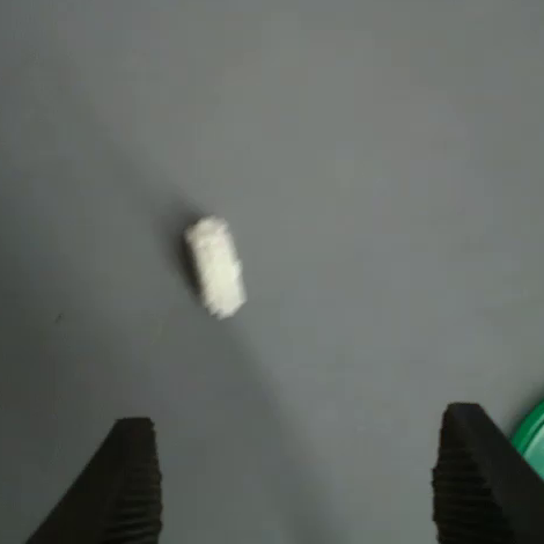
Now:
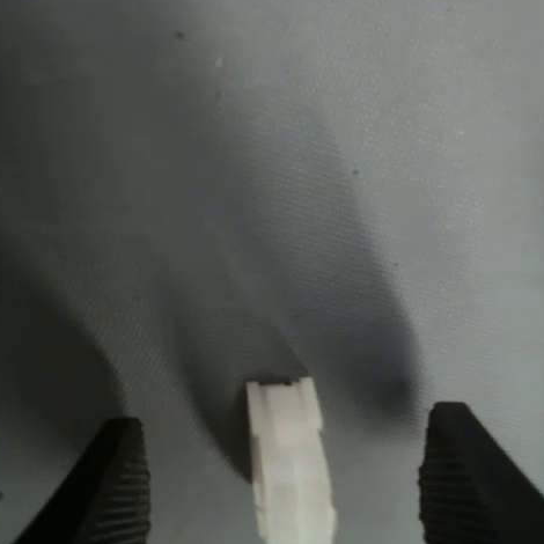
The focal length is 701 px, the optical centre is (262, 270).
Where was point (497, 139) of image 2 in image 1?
[290, 84]
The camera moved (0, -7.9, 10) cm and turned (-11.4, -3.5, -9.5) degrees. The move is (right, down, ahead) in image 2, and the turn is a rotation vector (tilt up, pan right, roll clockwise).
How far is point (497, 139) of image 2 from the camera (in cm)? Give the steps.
In image 1: (290, 84)
Lens distortion: small
With the camera's turn undone = (290, 84) rotated by (11.4, 3.5, 9.5) degrees = (382, -65)
Shift in y = -65 - 139 = -204 px
Pixels from centre = -65 - 270 = -335 px
Depth = (focal length * move down - pixels from centre * move ahead) / shift = (701 * (-7.9) - (-335) * 10) / (-204) = (-5537.9 - (-3350)) / (-204) = -2187.9 / (-204) = 10.7 cm
